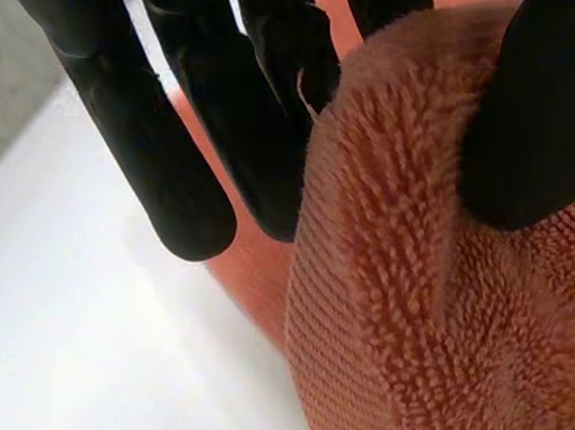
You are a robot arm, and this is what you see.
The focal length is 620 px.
Which has the lower depth value, the point at column 88, row 148 or the point at column 252, row 397?
Answer:
point at column 252, row 397
Between the point at column 192, row 272 and the point at column 212, row 331, what's the distance, in cm? Just the number.
Answer:
4.4
the depth at the point at column 107, row 168, in cm? Just the number.
Answer:
44.2
What's the depth to the point at column 187, row 407, in cm? Just the number.
Answer:
25.0
